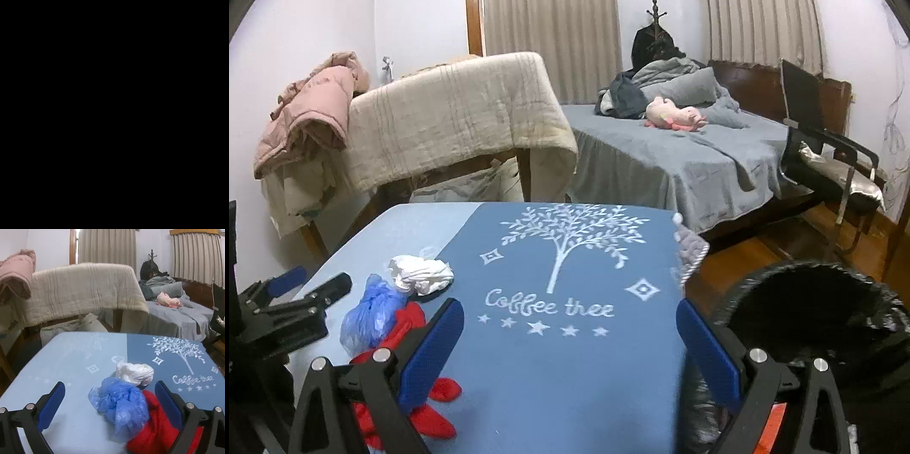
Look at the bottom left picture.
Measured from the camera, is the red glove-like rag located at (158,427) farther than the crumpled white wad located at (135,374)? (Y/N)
N
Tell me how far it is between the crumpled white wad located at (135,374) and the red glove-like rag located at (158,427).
10.2 centimetres
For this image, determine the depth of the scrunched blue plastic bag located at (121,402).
14.2 centimetres
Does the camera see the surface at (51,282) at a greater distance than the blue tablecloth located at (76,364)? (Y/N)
Y
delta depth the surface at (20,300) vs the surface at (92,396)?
21.2 centimetres
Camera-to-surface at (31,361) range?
27.2 centimetres
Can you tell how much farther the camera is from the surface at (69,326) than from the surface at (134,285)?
118.6 centimetres
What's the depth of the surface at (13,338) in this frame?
109.3 centimetres
